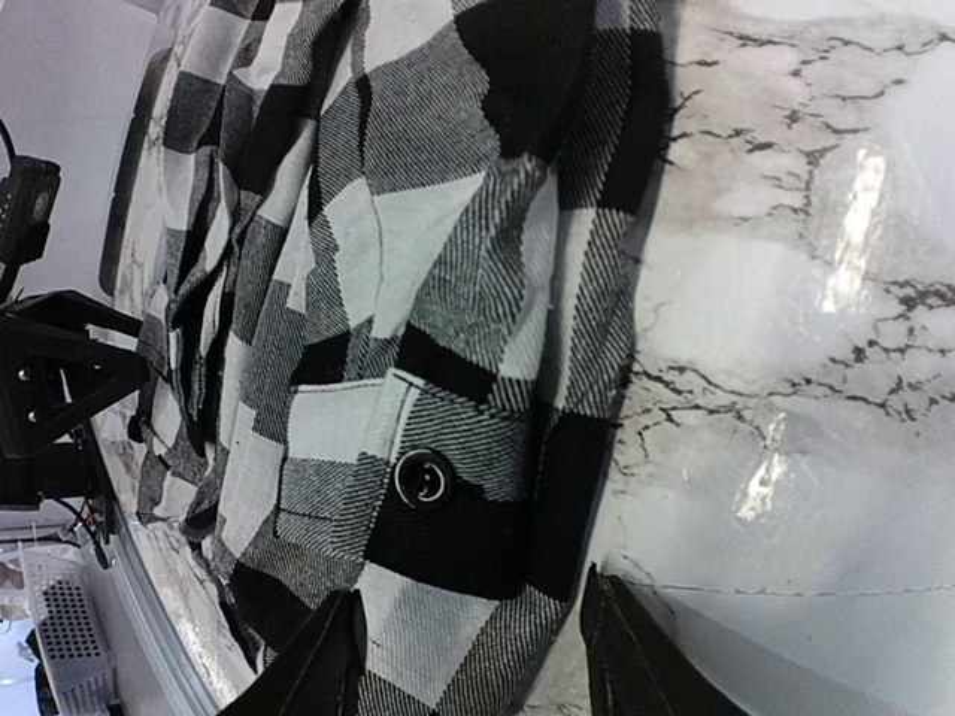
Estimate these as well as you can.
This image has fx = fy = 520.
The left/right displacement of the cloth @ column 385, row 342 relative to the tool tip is 2 centimetres to the left.
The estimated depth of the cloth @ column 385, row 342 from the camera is 11 centimetres.
